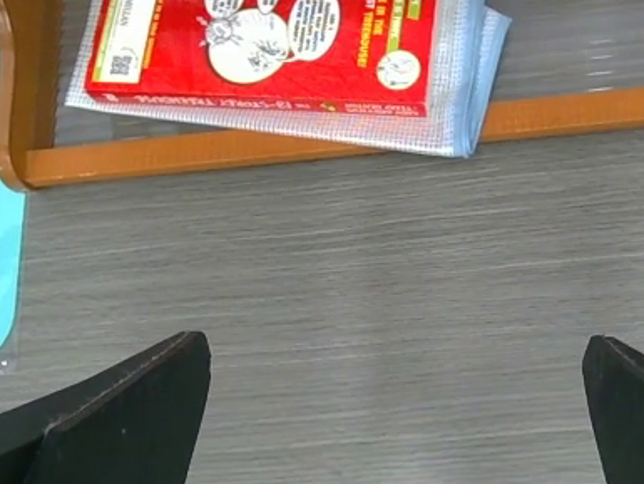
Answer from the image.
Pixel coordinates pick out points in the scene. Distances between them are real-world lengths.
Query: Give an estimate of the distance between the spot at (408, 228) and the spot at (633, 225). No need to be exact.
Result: 5 inches
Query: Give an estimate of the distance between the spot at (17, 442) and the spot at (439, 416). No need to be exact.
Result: 11 inches
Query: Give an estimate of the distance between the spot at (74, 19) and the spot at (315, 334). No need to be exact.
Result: 10 inches
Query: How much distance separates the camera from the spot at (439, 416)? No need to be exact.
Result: 13 inches
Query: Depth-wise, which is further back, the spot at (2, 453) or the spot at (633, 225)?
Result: the spot at (633, 225)
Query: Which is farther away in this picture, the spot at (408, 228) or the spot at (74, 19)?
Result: the spot at (74, 19)
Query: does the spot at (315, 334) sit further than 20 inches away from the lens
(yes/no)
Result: no
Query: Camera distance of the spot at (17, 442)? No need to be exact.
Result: 3 inches
